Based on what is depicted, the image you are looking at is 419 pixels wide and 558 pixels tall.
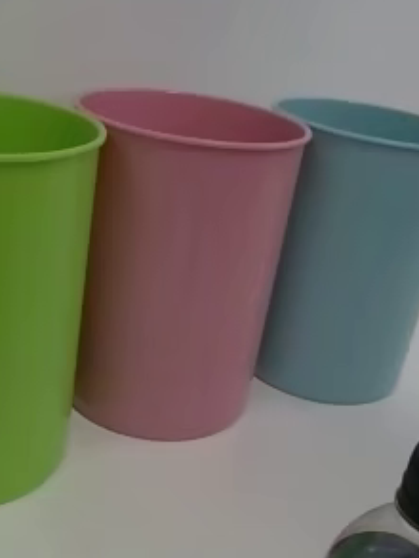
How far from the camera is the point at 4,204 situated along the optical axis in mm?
373

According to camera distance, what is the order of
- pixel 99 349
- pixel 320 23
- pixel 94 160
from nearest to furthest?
pixel 94 160 < pixel 99 349 < pixel 320 23

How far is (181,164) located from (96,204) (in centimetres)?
6.8

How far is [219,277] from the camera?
495 mm

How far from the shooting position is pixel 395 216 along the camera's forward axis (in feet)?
1.833

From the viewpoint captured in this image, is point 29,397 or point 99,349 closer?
point 29,397

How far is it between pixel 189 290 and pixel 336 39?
1.095ft

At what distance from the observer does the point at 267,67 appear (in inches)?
26.13

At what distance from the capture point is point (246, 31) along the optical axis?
0.635 m

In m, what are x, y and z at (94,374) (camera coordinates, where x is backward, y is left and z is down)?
(-0.537, 0.083, 0.069)

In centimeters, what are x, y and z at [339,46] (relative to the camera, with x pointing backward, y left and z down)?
(-70.8, -12.1, -21.6)

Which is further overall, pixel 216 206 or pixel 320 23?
pixel 320 23

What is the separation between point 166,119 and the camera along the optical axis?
588 millimetres

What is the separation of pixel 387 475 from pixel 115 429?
202mm

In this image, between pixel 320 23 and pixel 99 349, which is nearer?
pixel 99 349

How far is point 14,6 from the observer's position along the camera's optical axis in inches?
20.05

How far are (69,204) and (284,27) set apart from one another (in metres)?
0.339

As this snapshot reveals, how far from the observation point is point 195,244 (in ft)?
1.573

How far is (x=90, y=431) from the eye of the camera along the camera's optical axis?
544mm

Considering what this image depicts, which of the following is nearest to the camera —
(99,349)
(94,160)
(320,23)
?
(94,160)

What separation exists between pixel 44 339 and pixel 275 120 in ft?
0.810

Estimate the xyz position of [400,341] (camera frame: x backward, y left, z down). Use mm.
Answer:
(-626, -159, 53)

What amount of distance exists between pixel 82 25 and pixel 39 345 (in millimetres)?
249
